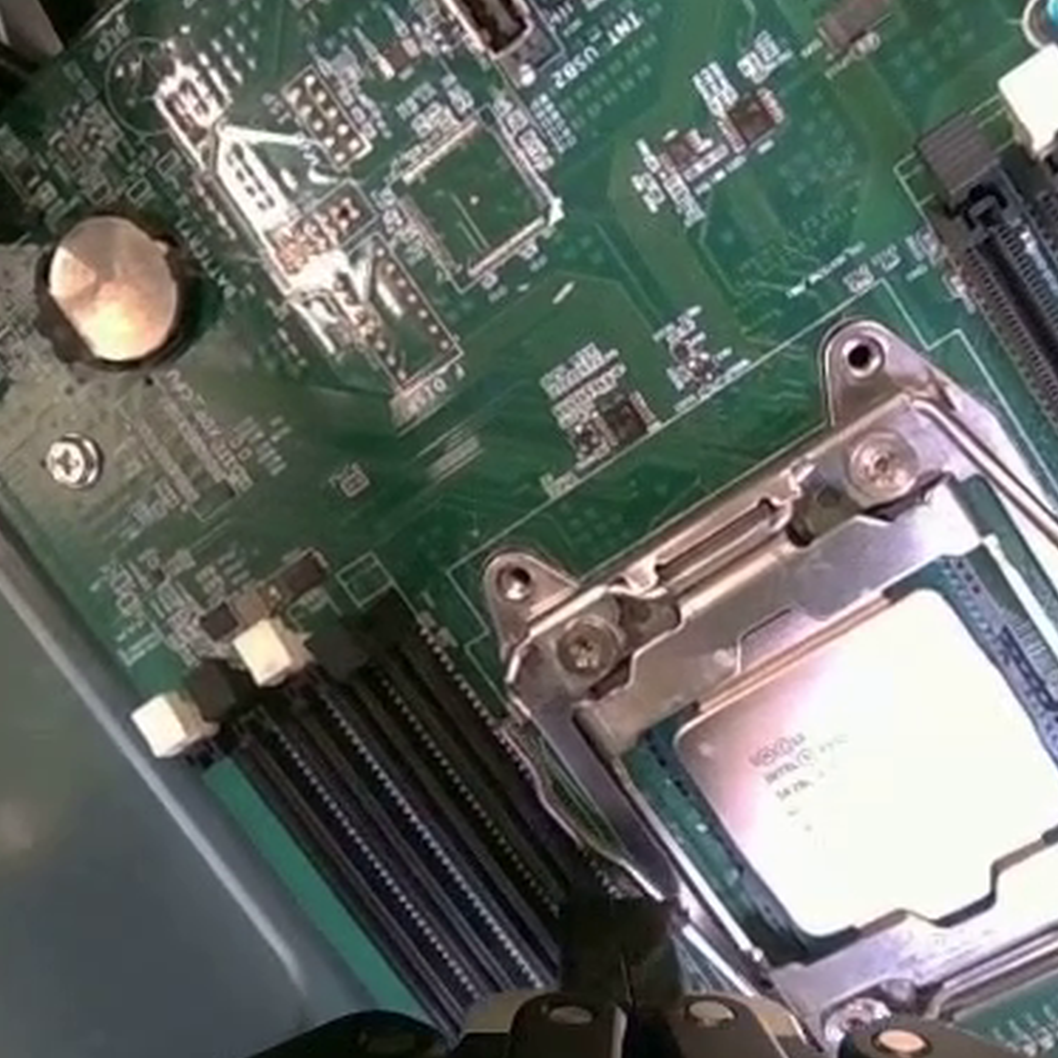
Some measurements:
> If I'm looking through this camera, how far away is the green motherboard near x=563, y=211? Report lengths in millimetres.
148 millimetres
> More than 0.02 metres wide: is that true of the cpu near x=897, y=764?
yep
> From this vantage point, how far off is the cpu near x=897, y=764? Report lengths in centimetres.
15.2 centimetres
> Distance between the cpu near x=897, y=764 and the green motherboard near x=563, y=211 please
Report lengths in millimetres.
87 millimetres
